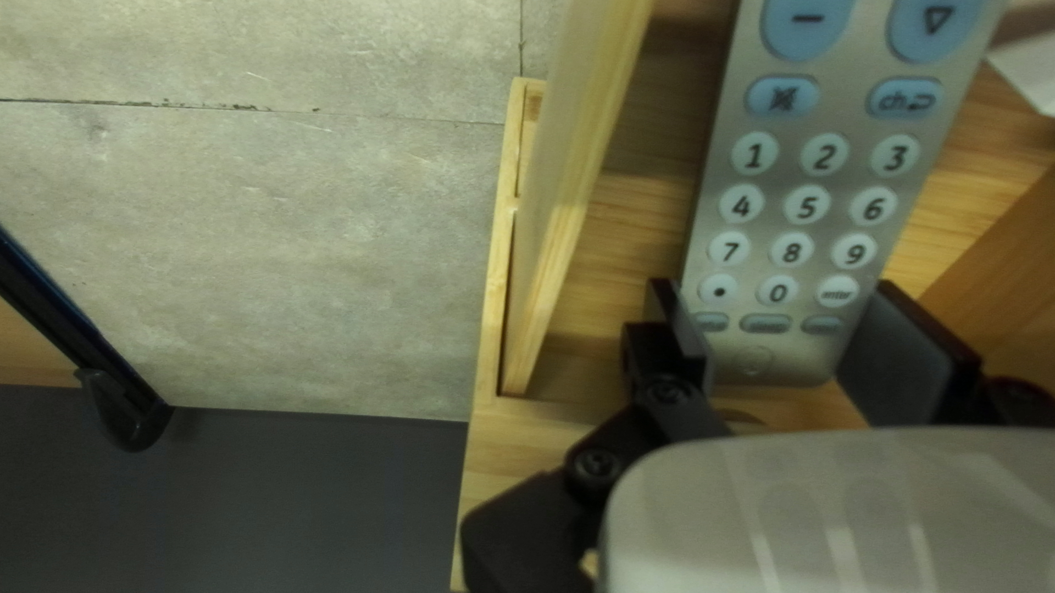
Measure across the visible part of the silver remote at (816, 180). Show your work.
True size: about 4.8 cm
Opposite edges: (706, 157), (914, 202)
Apparent size = sqrt((914 - 706)^2 + (202 - 157)^2) = 213 px
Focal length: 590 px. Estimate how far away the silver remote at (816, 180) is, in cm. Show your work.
Distance = focal length * true size / apparent size = 590 * 4.8 / 213 = 13.3 cm
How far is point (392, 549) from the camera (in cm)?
47.8
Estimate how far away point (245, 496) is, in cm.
49.6
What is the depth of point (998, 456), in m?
0.08
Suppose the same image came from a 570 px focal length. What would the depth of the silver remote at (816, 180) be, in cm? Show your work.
Distance = focal length * true size / apparent size = 570 * 4.8 / 213 = 12.8 cm
